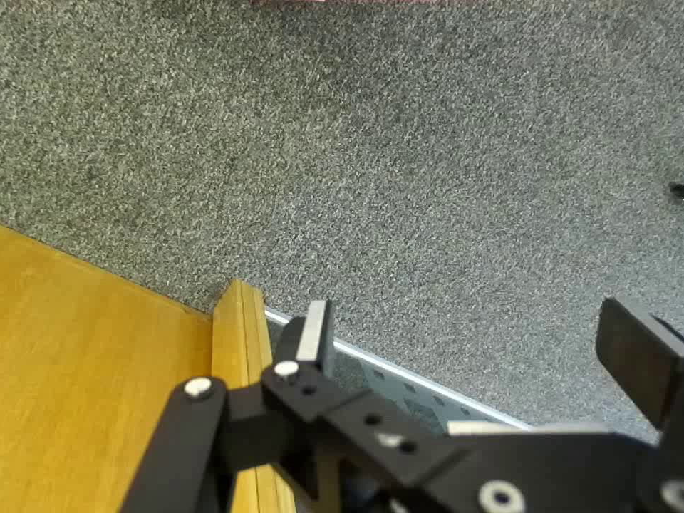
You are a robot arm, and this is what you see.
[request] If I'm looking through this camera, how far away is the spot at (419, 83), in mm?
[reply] 1193 millimeters
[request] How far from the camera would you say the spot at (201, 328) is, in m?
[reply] 1.265 meters
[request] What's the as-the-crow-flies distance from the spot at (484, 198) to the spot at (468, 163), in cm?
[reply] 12.1 centimeters
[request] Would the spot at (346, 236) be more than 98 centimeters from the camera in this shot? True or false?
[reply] true
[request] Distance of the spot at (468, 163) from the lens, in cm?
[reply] 131.5 centimeters
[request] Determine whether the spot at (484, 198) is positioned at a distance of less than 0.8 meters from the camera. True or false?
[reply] false
